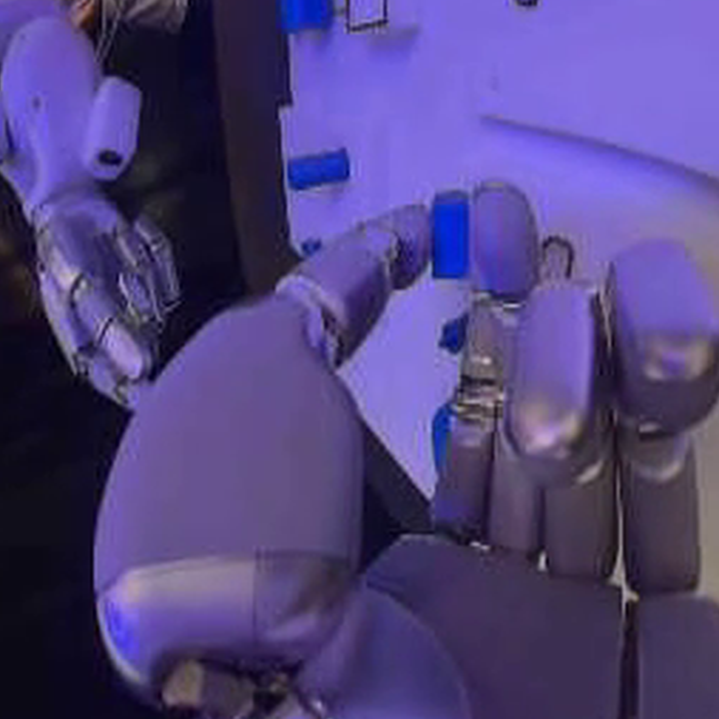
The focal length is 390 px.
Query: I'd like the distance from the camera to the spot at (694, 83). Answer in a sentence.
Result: It's roughly 0.066 metres from the lens.
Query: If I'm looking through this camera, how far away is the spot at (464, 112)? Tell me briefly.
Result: Roughly 0.143 metres.
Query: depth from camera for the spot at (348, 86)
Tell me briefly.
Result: Somewhere near 0.209 metres.
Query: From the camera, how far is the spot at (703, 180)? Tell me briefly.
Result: Estimated at 0.075 metres.
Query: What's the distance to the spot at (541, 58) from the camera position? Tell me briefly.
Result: Looks like 0.104 metres.
